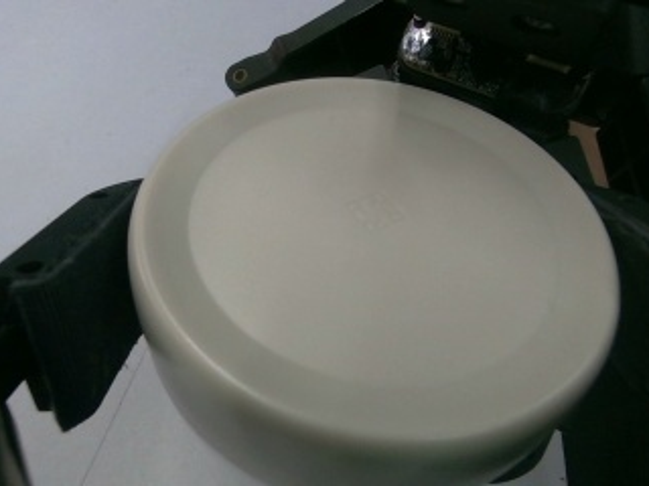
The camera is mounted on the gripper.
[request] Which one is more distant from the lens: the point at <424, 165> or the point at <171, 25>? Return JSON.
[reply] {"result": "point at <171, 25>"}
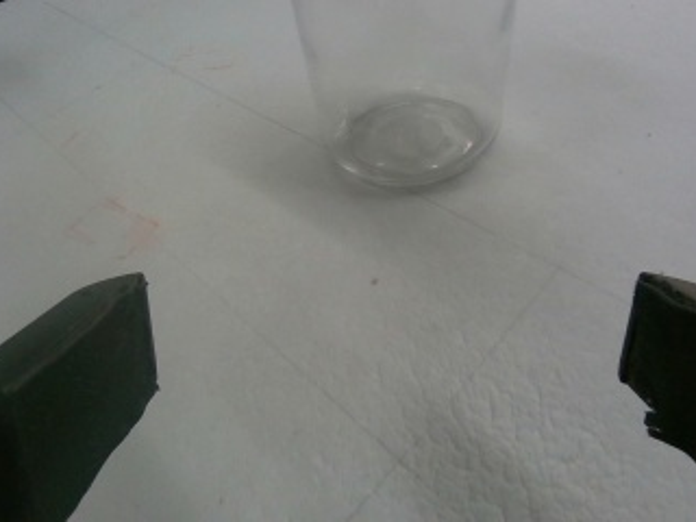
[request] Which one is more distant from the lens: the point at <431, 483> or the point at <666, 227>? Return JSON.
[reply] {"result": "point at <666, 227>"}
